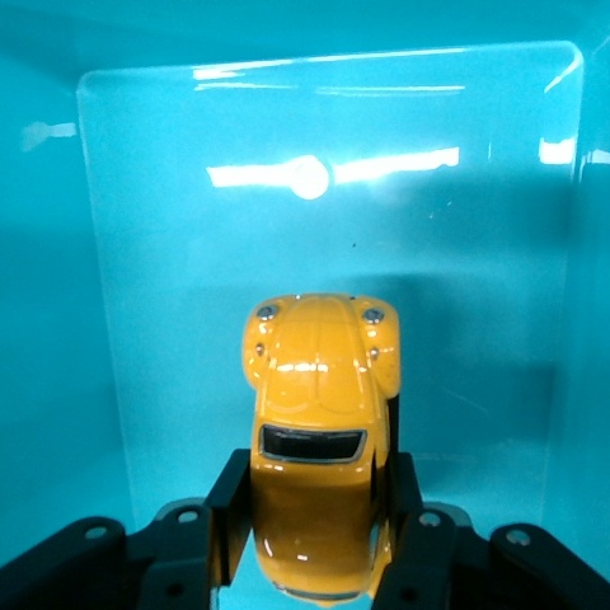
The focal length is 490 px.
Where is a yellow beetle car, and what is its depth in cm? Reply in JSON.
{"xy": [320, 352], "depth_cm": 14.0}
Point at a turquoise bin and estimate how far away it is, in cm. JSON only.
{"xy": [521, 170], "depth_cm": 19.9}
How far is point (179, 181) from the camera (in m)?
0.23
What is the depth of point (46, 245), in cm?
21.5
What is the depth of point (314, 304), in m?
0.15
